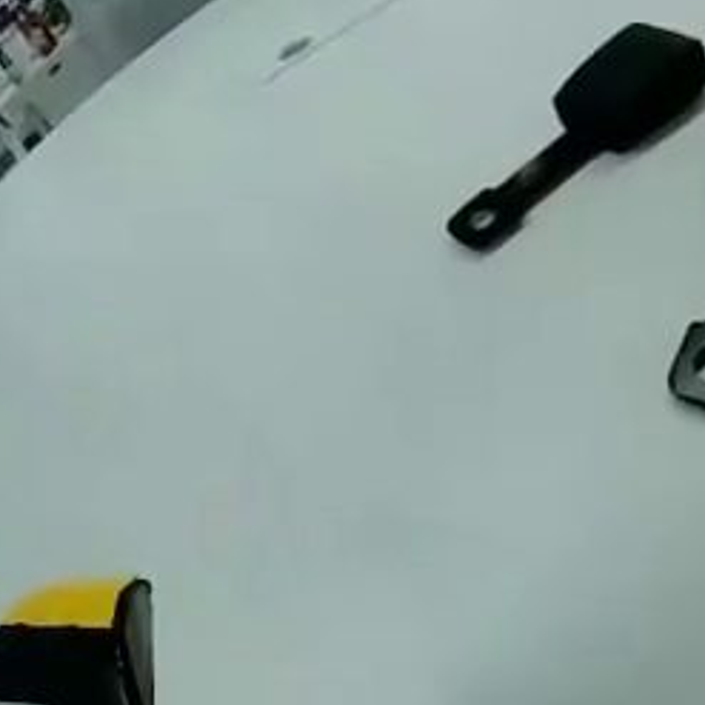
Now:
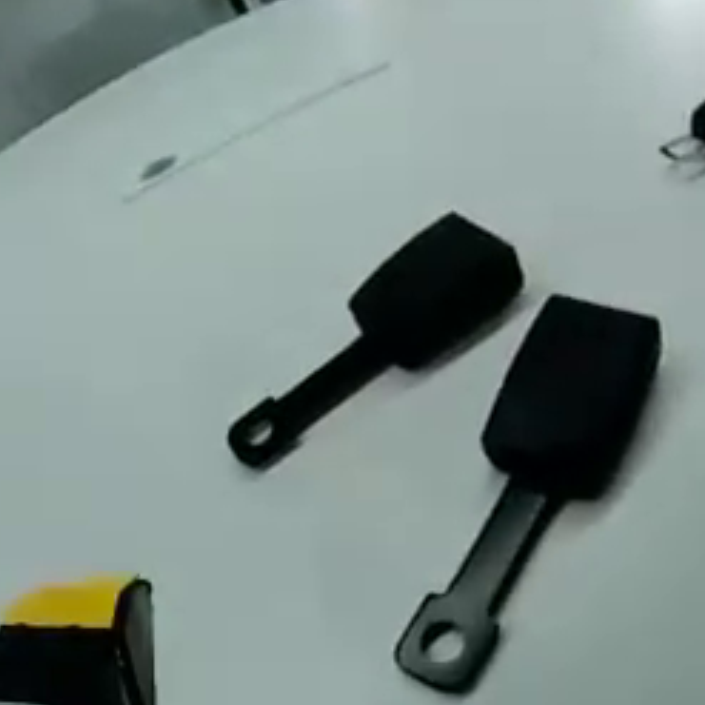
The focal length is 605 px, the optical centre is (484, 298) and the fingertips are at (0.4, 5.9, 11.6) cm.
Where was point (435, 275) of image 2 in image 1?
[631, 72]
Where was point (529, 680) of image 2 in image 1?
out of view
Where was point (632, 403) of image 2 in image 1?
out of view
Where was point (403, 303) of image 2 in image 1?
[604, 100]
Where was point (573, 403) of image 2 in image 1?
out of view
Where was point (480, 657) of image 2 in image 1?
out of view
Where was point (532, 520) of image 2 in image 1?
out of view
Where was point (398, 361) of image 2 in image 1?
[607, 147]
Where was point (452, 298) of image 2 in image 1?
[652, 88]
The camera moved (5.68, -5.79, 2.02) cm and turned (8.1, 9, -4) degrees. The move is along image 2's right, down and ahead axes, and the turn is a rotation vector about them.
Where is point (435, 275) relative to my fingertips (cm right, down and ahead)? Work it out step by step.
Same point in image 1: (631, 72)
Lens distortion: too large to triangulate
Estimated depth ≈ 27.3 cm
Right of the camera = (x - centre x) × depth / focal length = (435 - 484) × 27.3 / 605 = -2.2 cm
Down from the camera = (y - centre y) × depth / focal length = (275 - 298) × 27.3 / 605 = -1.0 cm
Offset = (right, down, depth) - fingertips = (-2.2, -1.0, 27.3) - (0.4, 5.9, 11.6) = (-2.6, -6.9, 15.7) cm
Between the fingers? no
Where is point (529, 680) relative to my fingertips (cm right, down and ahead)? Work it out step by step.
Same point in image 1: out of view, so can't triangulate
Estimated depth ≈ 16.6 cm
Right of the camera ≈ 1.4 cm
Down from the camera ≈ 12.2 cm
Offset = (right, down, depth) - fingertips = (1.4, 12.2, 16.6) - (0.4, 5.9, 11.6) = (1.0, 6.3, 5.0) cm
Between the fingers? no
